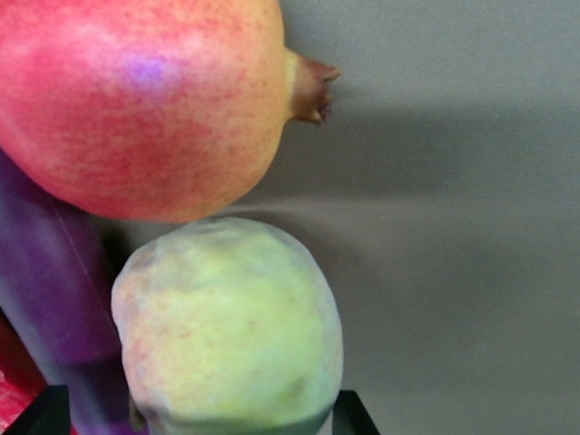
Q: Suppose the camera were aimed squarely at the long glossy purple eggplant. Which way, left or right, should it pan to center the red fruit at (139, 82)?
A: right
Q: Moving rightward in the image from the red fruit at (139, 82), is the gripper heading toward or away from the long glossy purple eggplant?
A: away from
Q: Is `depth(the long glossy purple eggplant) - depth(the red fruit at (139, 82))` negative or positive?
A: positive
